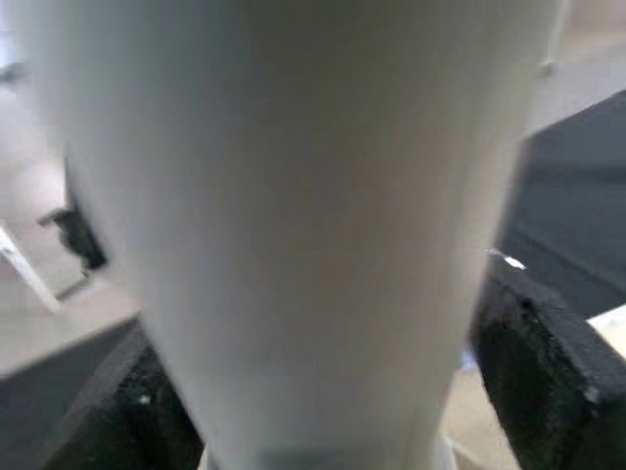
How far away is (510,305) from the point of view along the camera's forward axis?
70 millimetres

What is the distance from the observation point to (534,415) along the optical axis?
66 millimetres

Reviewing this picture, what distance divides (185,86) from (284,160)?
0.013 meters

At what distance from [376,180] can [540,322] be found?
0.044 meters

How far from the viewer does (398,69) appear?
39 mm

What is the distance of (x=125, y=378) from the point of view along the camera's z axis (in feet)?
0.211

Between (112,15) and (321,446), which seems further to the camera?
(321,446)

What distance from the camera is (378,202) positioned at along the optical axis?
0.044 m

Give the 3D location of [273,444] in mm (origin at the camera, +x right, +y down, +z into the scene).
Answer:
(-6, 33, 62)

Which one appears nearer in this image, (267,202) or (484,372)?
(267,202)

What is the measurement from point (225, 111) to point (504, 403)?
71 mm

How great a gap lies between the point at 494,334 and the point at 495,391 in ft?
0.037

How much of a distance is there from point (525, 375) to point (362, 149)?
0.173 feet

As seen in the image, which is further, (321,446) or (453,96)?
(321,446)

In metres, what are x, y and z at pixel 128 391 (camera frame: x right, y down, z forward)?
(-0.029, 0.024, 0.062)

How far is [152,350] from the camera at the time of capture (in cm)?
6.7

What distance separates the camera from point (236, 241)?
0.156 ft

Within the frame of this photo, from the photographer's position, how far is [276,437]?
0.201 ft

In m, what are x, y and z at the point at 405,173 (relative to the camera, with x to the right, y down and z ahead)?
(0.010, -0.007, 0.042)

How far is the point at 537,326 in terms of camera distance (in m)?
0.065
